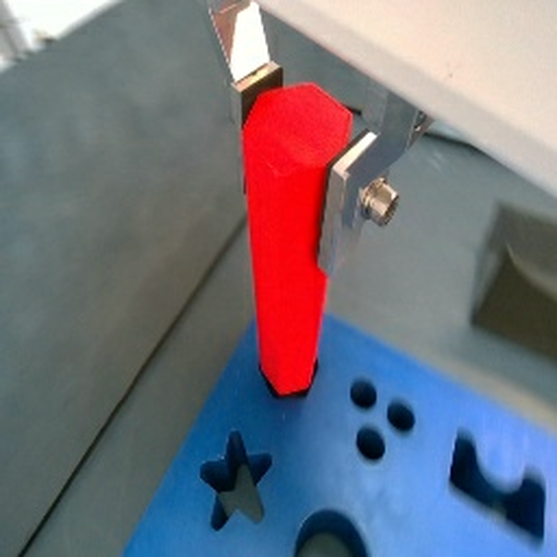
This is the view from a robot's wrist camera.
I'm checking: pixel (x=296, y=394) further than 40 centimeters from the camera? no
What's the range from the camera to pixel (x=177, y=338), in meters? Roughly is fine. 0.33 meters
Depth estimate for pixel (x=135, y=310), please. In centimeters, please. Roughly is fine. 31 centimeters
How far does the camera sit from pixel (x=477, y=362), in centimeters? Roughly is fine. 30 centimeters
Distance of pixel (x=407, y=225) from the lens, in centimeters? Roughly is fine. 39 centimeters
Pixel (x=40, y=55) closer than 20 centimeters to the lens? no
